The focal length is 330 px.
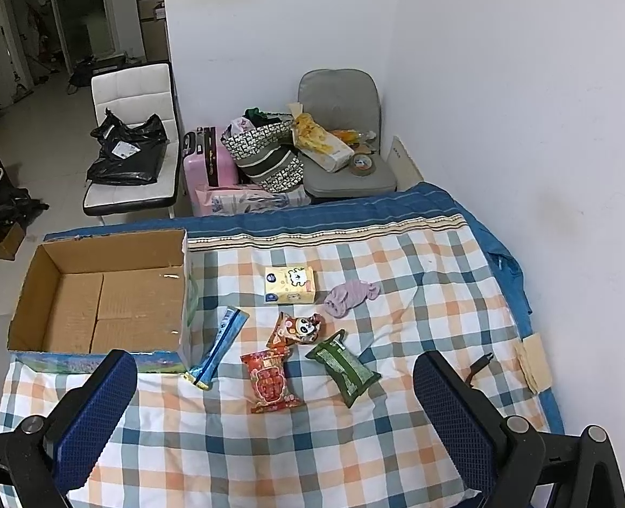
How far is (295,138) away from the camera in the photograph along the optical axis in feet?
4.564

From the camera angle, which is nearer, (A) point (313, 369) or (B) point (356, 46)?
(A) point (313, 369)

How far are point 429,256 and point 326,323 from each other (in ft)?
0.927

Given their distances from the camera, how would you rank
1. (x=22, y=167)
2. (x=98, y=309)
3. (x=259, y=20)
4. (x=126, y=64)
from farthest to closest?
(x=126, y=64) > (x=22, y=167) > (x=259, y=20) > (x=98, y=309)

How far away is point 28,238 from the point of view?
4.904ft

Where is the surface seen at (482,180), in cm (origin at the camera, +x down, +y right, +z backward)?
(-21.0, 49.1, -85.0)

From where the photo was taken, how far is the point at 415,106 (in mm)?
1169

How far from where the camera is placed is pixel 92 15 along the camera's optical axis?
2.631 metres

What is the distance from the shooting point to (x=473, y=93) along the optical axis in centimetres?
80.3

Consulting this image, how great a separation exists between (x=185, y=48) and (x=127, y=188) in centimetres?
66.0

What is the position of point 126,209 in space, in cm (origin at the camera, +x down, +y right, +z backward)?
(-18.9, -75.5, -120.2)

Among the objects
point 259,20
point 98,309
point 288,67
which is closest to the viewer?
point 98,309

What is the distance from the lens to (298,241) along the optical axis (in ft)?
2.389

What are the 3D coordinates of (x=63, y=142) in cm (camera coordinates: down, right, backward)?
(-97.2, -207.8, -212.6)

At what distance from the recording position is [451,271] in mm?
709

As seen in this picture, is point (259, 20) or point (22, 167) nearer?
point (259, 20)

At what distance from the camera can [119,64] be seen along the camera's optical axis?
2.877 meters

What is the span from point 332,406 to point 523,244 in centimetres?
58.7

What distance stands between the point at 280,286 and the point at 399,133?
106.4 cm

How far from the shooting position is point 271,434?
0.474 m

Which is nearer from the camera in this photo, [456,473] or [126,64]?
[456,473]

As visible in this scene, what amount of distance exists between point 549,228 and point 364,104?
1.080 metres

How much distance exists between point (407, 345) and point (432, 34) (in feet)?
3.335
